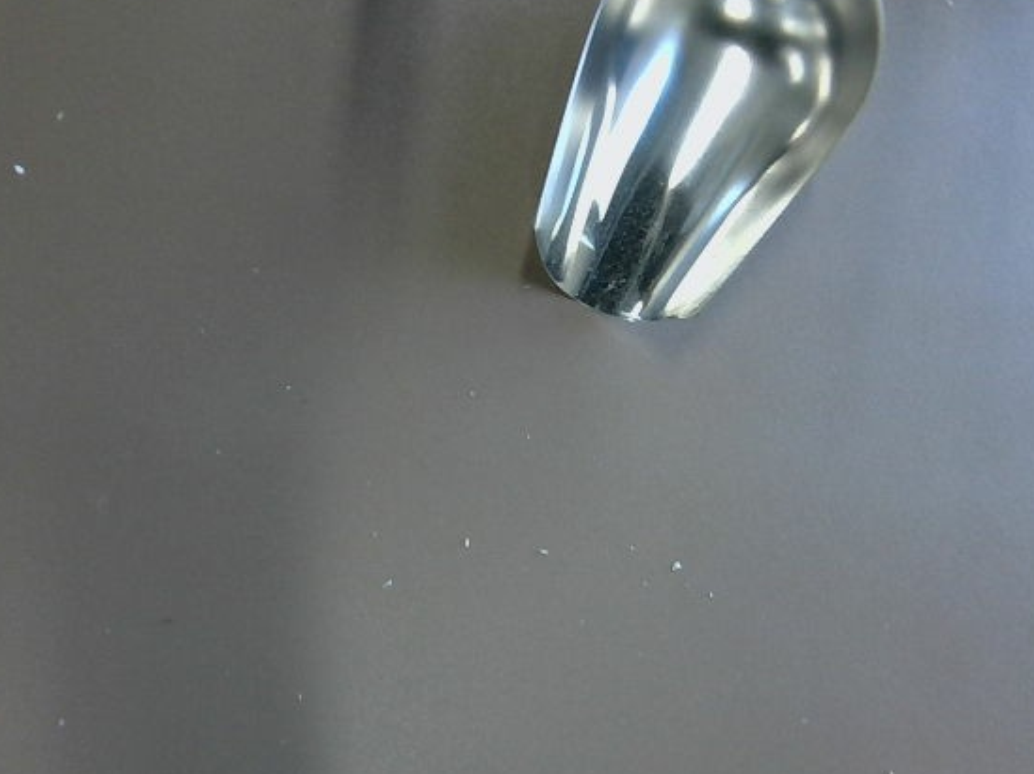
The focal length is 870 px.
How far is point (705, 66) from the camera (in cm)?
30.6
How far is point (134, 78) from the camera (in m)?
0.310
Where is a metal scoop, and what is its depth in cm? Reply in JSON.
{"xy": [709, 119], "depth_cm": 30.7}
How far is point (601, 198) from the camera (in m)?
0.308
